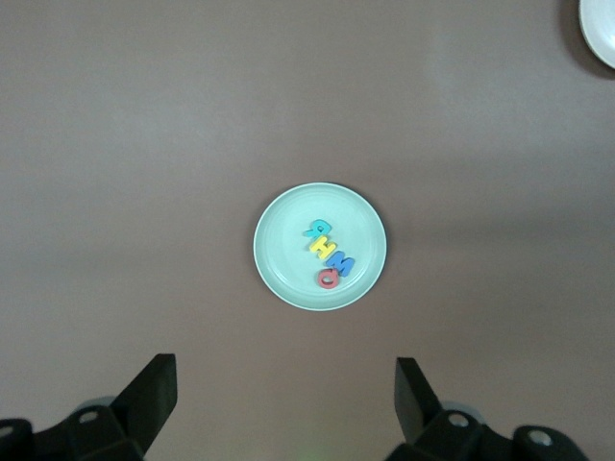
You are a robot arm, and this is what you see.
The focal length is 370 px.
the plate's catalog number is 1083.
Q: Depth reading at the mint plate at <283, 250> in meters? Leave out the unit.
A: 0.585
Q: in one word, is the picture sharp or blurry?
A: sharp
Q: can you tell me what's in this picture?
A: a mint green plate with four colorful toy letters sits on a plain brownish-gray surface, with black gripper fingers at the bottom and part of a white dish in the top right corner.
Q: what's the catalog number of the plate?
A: 1083
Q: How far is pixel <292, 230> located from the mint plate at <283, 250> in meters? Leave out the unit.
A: 0.034
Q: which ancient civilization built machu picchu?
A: the inca
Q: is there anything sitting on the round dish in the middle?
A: yes, some colorful letters
